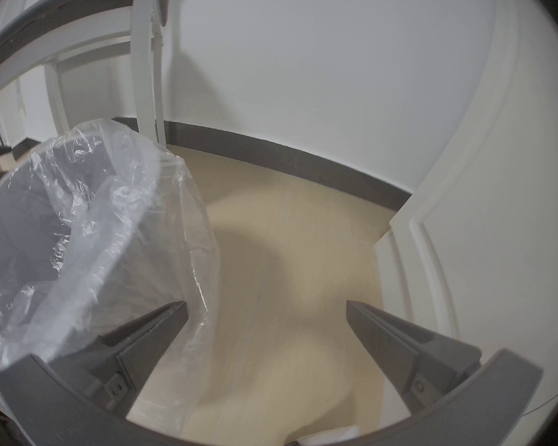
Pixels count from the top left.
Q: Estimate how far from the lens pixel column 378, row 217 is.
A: 525 mm.
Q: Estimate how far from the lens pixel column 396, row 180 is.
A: 497 mm.
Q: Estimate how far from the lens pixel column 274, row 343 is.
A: 238 mm.
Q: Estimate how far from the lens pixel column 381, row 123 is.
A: 391 mm.
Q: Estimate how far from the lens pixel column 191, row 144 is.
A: 533 mm.
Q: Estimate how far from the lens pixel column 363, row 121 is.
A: 403 mm.
